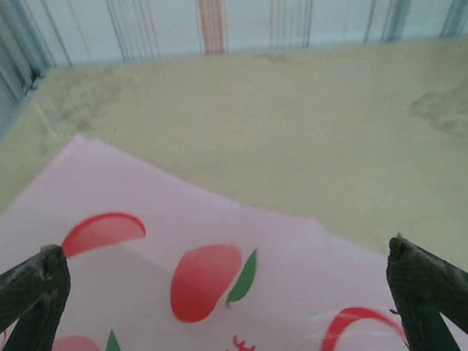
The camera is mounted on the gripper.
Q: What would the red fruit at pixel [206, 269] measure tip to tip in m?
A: 0.060 m
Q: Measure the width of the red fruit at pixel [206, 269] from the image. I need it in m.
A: 0.040 m
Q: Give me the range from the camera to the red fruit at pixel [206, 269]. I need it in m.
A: 0.243 m
